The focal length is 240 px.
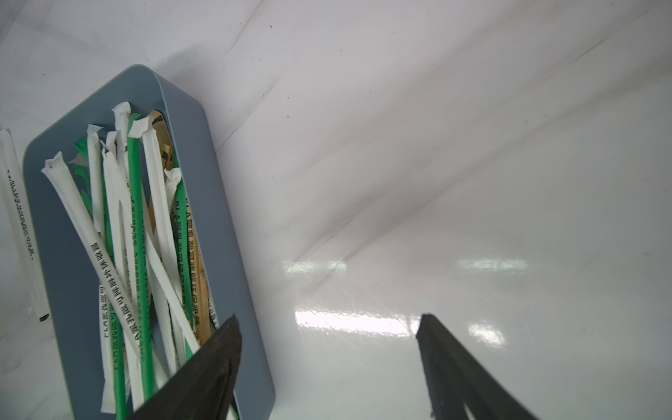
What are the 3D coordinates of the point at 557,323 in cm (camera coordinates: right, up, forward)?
(12.1, -5.8, 12.5)

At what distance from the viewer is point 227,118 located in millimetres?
189

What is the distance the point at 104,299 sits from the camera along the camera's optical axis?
0.693ft

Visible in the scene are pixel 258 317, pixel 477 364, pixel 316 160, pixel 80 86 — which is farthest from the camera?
pixel 80 86

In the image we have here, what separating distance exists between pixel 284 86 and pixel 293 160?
5.1 cm

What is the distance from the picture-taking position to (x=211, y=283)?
151 mm

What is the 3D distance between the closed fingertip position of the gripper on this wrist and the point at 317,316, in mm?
79

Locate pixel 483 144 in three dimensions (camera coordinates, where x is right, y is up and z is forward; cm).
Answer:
(8.8, 3.2, 13.4)

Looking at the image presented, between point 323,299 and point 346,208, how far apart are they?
0.06m

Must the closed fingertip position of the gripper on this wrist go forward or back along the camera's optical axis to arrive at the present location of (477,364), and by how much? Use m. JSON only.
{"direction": "back", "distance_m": 0.024}

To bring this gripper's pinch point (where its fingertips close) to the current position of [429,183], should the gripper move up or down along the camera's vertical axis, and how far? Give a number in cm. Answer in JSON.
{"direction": "up", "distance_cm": 6.3}

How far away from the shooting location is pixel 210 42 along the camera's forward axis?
0.19 m

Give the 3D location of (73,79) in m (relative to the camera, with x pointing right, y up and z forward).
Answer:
(-0.275, 0.126, 0.252)

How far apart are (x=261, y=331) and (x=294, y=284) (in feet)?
0.16

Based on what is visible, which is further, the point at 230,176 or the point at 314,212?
the point at 230,176

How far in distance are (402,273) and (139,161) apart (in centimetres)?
20.8

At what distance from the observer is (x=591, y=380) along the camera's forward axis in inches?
4.77

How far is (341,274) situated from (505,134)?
12.5 centimetres

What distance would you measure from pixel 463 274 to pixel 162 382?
0.758 feet

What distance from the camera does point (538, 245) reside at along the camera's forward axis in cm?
12.7

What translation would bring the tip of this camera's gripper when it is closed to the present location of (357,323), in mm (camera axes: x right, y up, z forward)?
(18, -25, 66)

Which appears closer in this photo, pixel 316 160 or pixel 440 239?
pixel 440 239

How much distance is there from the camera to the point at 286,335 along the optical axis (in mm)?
178

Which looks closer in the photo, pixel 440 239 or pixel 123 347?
pixel 440 239

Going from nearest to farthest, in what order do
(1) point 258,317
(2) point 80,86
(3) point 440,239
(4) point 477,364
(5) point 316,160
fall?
1. (4) point 477,364
2. (3) point 440,239
3. (5) point 316,160
4. (1) point 258,317
5. (2) point 80,86

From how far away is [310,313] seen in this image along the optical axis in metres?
0.17

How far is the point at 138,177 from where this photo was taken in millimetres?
175
